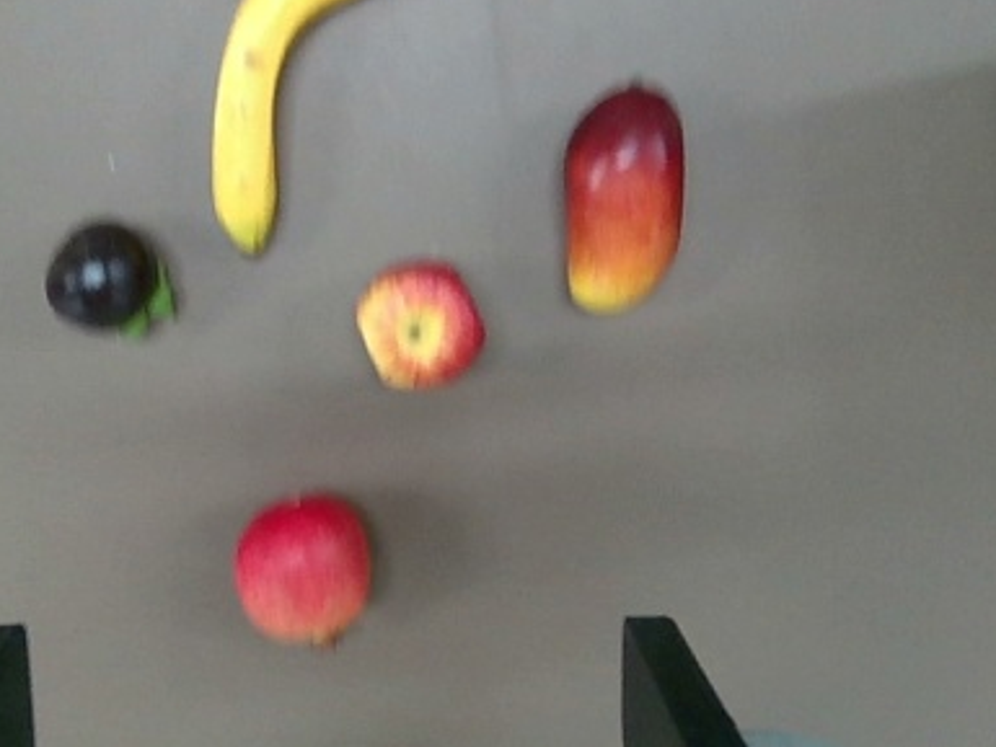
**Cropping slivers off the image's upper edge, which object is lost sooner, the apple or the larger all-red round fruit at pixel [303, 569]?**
the apple

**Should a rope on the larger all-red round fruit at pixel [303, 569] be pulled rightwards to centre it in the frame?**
yes

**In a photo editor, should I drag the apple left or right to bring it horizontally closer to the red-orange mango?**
right

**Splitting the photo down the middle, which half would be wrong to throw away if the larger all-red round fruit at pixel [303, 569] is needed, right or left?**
left

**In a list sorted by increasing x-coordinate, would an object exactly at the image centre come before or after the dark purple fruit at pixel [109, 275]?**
after

